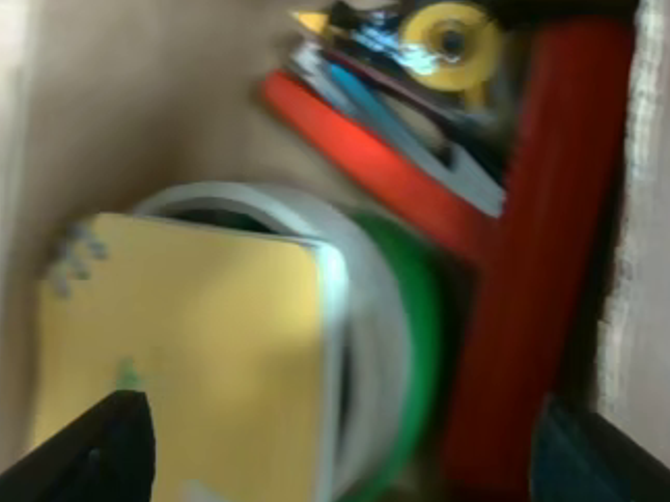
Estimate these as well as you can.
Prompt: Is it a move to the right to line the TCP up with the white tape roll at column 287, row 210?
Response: No.

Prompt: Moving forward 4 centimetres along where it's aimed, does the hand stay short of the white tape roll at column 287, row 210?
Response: Yes.

